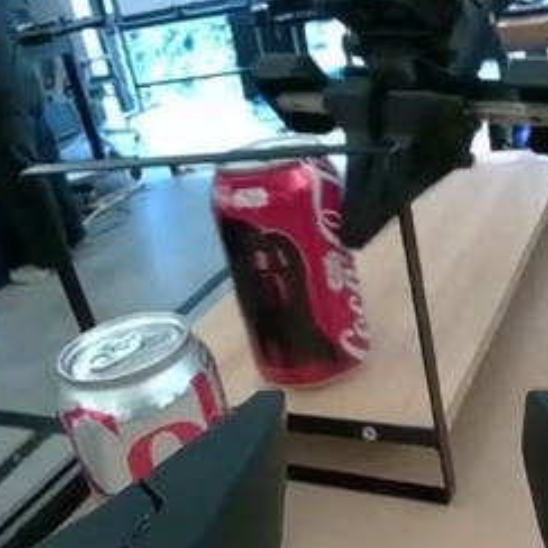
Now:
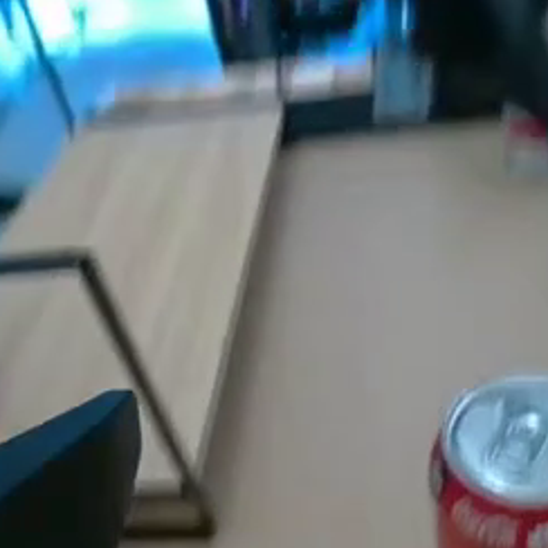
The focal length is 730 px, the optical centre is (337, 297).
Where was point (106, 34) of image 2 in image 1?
hidden
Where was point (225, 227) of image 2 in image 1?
[499, 246]
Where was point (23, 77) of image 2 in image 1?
hidden
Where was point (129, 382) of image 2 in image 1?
[391, 348]
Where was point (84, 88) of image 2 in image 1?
hidden
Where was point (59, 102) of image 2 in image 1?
hidden
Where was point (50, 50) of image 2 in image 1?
hidden
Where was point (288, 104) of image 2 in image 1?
out of view
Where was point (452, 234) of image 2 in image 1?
out of view
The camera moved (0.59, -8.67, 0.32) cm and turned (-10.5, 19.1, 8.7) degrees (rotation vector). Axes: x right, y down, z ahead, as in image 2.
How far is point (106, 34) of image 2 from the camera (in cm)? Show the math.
Match in image 1: hidden, so can't triangulate
Estimated depth: about 325.9 cm
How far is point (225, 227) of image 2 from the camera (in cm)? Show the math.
Match in image 1: (499, 246)
Lens distortion: small
Without the rotation = (499, 246) rotated by (10.5, -19.1, -8.7) degrees = (234, 104)
Shift in y = 104 - 227 = -123 px
Pixels from centre = 104 - 297 = -193 px
Depth = (focal length * move down - pixels from centre * move ahead) / shift = (730 * (-8.67) - (-193) * 0.32) / (-123) = (-6329.1 - (-61.76)) / (-123) = -6267.34 / (-123) = 51.0 cm
